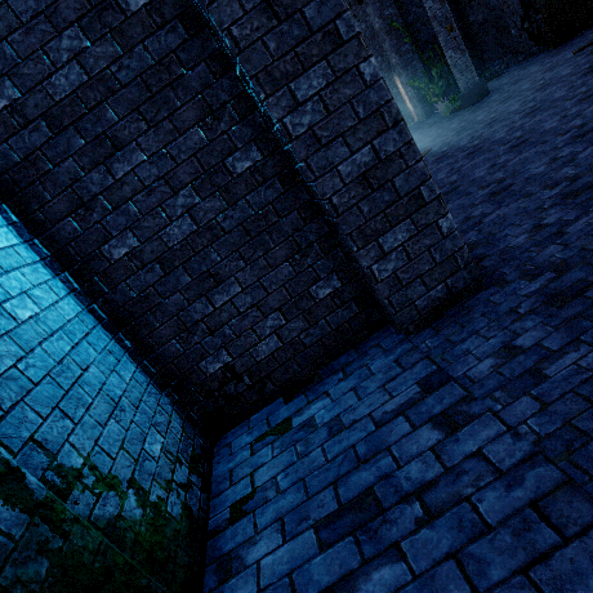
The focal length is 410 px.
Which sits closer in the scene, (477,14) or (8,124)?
(8,124)

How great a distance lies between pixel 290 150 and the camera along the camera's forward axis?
12.6ft

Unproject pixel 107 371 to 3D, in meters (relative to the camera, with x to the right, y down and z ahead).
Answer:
(-1.71, 0.69, 3.73)

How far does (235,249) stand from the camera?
4.33 metres

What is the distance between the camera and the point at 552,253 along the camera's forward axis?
13.4 feet

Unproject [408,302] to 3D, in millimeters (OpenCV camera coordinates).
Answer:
(1142, 68, 4204)

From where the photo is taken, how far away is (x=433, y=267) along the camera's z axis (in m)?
4.15

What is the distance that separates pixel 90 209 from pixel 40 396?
1.98 metres

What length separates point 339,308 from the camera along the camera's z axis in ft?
15.2

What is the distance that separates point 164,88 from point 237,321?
2324 millimetres

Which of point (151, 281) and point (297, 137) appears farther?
point (151, 281)

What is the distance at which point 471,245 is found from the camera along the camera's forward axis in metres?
5.28

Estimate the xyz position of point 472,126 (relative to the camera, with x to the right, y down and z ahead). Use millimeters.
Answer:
(4798, -4581, 11468)

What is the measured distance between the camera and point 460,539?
7.27 feet

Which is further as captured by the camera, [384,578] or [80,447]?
[80,447]

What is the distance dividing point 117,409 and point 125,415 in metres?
0.09

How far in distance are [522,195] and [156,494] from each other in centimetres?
569

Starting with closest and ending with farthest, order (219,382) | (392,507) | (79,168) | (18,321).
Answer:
1. (392,507)
2. (18,321)
3. (79,168)
4. (219,382)

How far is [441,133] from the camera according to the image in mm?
13447

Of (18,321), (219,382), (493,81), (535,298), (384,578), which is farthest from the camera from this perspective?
(493,81)

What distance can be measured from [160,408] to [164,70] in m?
3.19

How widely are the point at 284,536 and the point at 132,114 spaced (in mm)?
3856

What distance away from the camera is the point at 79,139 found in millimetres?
3897
